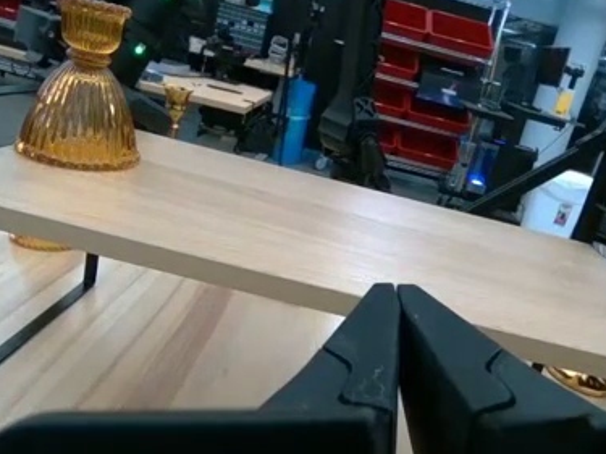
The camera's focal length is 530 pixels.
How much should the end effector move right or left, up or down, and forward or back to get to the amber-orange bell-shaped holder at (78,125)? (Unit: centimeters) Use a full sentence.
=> Along the gripper's own axes, the amber-orange bell-shaped holder at (78,125) is offset from the fingertips by 16.2 cm to the left, 0.7 cm up and 19.3 cm forward.
